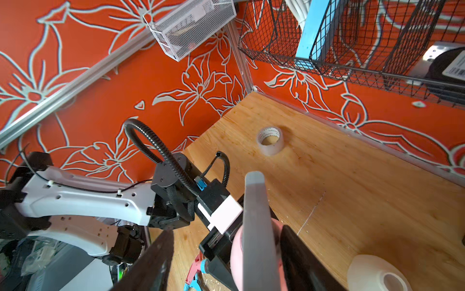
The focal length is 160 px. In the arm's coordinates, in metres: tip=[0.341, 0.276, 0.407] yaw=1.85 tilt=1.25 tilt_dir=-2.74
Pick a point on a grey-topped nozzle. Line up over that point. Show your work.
Grey-topped nozzle: at (255, 221)
Spot straight below the gripper: (291, 290)
Error right in the picture ≈ 0.018 m (as if seen from straight overhead; perspective puts the point's pixel left of the landing spot)
Error up in the picture ≈ 0.003 m
Picture right, in the arm's axes = (cos(yaw), sin(yaw)) = (cos(1.85), sin(1.85)) = (-0.276, 0.961)
Picture up, in the arm's axes = (-sin(yaw), cos(yaw)) = (-0.961, -0.276)
Move = error right · picture right + error up · picture up = 0.018 · (-0.276, 0.961) + 0.003 · (-0.961, -0.276) = (-0.008, 0.016) m
Goal = tip + move = (0.341, 0.276) + (-0.008, 0.016) = (0.333, 0.292) m
Distance to move = √((-0.008)² + 0.016²) = 0.018 m
Lined up already (within 0.02 m)? 0.018 < 0.02, so yes
